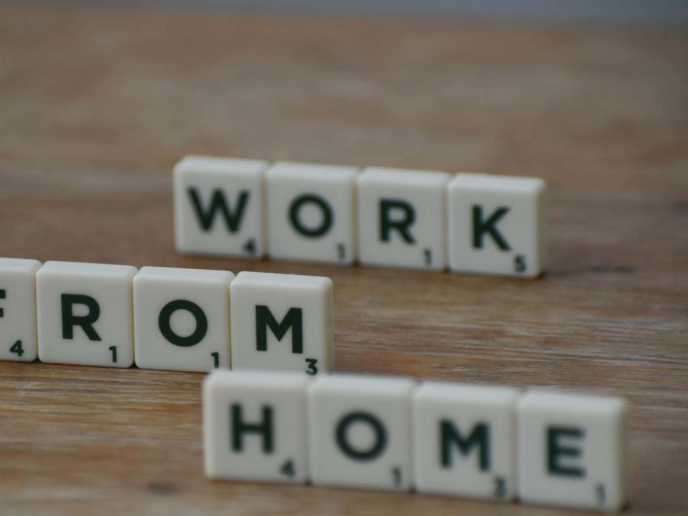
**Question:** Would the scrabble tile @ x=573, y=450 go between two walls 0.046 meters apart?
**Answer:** Yes

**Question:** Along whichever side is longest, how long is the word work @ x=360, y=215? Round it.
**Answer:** About 0.08 meters

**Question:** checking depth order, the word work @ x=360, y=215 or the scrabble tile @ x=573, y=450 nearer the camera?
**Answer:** The scrabble tile

